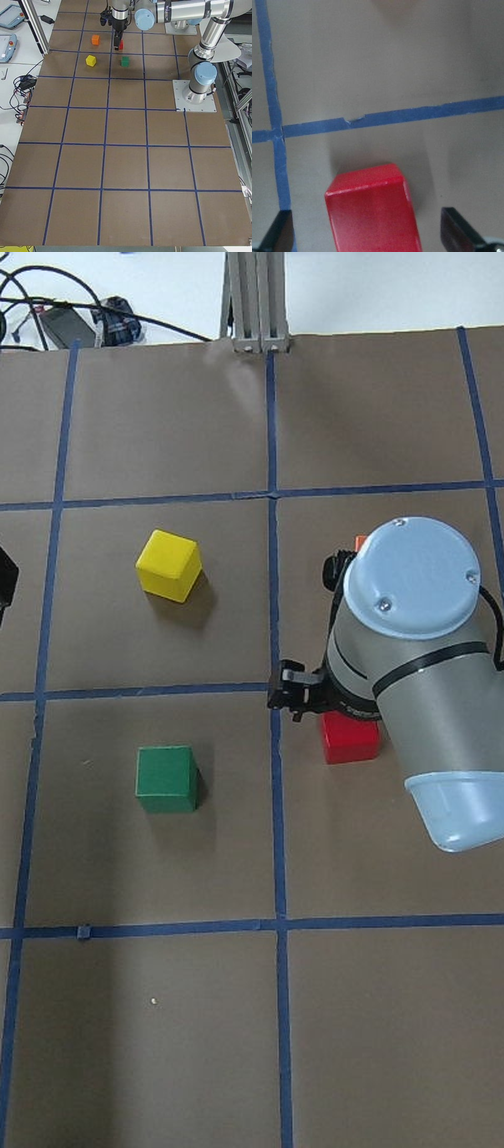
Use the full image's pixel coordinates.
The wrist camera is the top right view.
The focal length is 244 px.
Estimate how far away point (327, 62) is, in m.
0.189
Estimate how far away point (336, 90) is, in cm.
18.9
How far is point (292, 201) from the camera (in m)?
0.195
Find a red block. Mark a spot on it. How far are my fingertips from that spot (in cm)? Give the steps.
Where the fingertips would meet: pixel (365, 214), depth ≈ 16.0 cm
Red block: pixel (371, 210), depth ≈ 14.0 cm
Ahead = object depth − fingertip depth = 14.0 − 16.0 = -2.0 cm
Right of the fingertips ≈ 0.3 cm
Down from the fingertips ≈ -0.9 cm
Straight-line distance = √(ahead² + right² + down²) = √((-2.0)² + 0.3² + (-0.9)²) = 2.2 cm
